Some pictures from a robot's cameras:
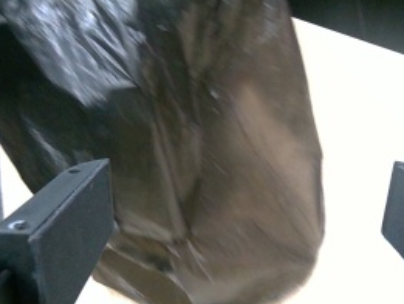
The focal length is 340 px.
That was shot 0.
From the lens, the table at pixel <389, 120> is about 39 centimeters away.
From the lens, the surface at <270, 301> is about 23 centimeters away.
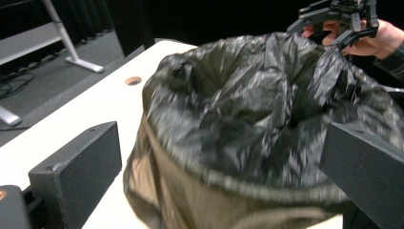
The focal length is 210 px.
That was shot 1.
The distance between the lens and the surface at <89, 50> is 218 centimeters.
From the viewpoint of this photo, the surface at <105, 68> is 190 centimeters away.
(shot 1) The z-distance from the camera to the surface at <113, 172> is 8 centimeters.
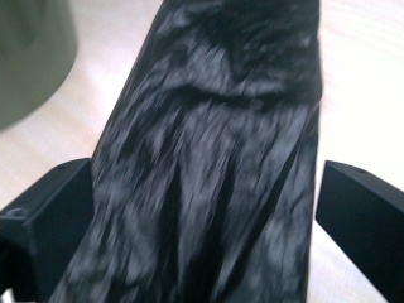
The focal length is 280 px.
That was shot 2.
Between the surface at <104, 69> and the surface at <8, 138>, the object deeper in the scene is the surface at <104, 69>.
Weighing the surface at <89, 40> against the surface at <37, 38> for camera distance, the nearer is the surface at <37, 38>.
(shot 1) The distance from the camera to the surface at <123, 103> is 50 centimeters.
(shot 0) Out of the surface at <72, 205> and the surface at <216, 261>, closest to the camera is the surface at <72, 205>.
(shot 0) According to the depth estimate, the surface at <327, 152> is 35 centimeters from the camera.
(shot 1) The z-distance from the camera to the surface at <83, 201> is 7 centimeters.
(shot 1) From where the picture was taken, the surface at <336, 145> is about 8 centimeters away.
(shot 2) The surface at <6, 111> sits 15 centimeters from the camera.
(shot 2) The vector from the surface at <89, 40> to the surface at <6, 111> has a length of 8 centimeters.
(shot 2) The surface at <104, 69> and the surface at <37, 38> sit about 5 centimeters from each other.
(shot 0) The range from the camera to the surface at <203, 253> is 19 centimeters.
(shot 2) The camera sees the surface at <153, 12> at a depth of 22 centimeters.
